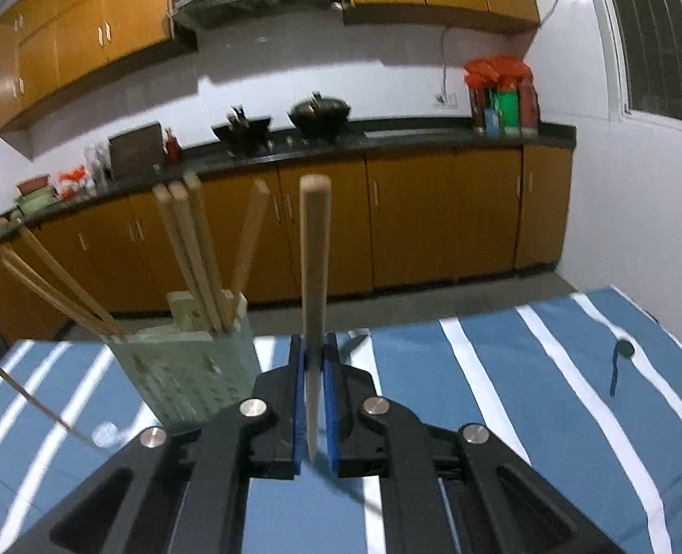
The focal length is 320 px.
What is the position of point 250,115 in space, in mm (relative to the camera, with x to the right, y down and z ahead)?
(-515, -941, 1663)

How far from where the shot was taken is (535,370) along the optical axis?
33.9 centimetres

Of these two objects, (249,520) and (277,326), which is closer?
(249,520)

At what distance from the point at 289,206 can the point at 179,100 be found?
1.08 m

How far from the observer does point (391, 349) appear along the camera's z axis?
40.9cm

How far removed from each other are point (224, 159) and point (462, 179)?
114.1 cm

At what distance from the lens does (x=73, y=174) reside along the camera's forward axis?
1.58 meters

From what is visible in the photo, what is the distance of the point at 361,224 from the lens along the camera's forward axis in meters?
1.45

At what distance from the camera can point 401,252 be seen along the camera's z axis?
5.013 feet

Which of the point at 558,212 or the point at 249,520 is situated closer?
the point at 249,520

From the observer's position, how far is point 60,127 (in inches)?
58.71

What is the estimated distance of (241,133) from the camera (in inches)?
53.71

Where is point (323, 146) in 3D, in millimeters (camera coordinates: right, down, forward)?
(-72, -581, 1361)

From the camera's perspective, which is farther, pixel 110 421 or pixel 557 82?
pixel 557 82

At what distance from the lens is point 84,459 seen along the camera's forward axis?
23.8 cm

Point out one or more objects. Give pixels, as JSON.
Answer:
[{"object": "upright wooden-handled utensil", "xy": [313, 259]}, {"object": "dark spoon", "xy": [624, 349]}, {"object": "thin stick", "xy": [25, 393]}]

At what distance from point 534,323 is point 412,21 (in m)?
1.84

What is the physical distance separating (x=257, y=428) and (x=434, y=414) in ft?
0.94
